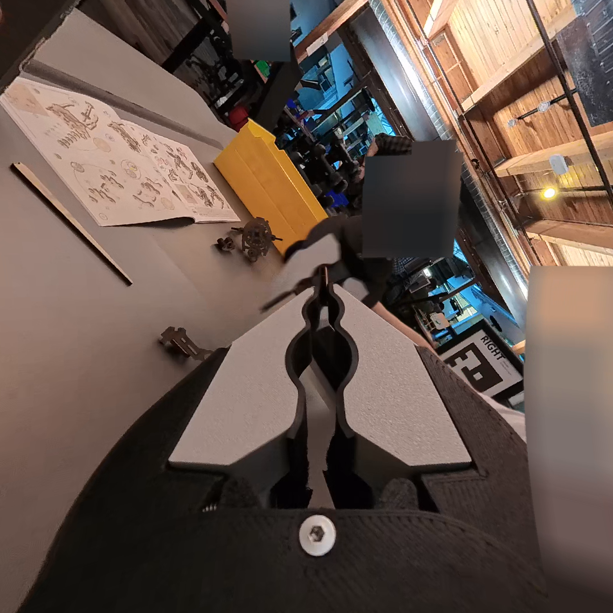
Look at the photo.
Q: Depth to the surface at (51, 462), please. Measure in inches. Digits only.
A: 6.1
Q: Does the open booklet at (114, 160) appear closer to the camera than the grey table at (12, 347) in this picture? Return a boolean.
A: False
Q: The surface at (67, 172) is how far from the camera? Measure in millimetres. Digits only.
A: 274
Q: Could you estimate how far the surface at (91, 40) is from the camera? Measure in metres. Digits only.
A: 0.459
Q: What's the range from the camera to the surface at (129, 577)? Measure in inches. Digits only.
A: 1.8
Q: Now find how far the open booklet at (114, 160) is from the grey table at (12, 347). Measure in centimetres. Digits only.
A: 22.9
